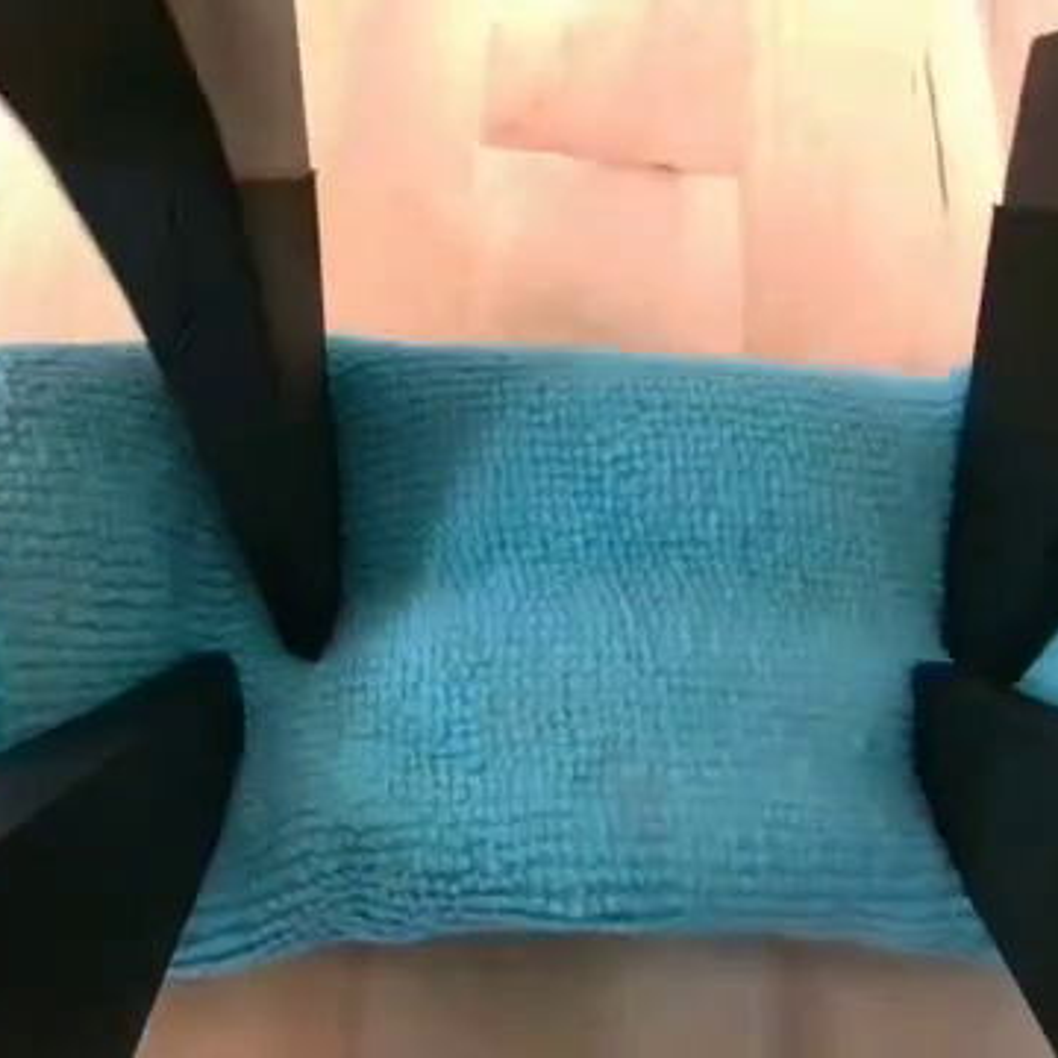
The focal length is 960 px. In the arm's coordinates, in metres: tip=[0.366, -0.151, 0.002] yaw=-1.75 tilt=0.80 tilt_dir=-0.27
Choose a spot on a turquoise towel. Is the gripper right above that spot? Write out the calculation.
Turquoise towel: at (586, 745)
Where the gripper would land: (575, 704)
Offset right in the image ~ -0.001 m
Offset up in the image ~ -0.007 m
Image right, in the arm's axes = (cos(yaw), sin(yaw)) = (cos(-1.75), sin(-1.75)) = (-0.178, -0.984)
Image up, in the arm's axes = (-sin(yaw), cos(yaw)) = (0.984, -0.178)
Move = offset right * image right + offset up * image up = -0.001 * (-0.178, -0.984) + (-0.007) * (0.984, -0.178) = (-0.007, 0.002) m
Goal = tip + move = (0.366, -0.151) + (-0.007, 0.002) = (0.359, -0.149) m
Length of the move = sqrt((-0.007)**2 + 0.002**2) = 0.007 m
Lined up (within 0.02 m)? 0.007 < 0.02, so yes
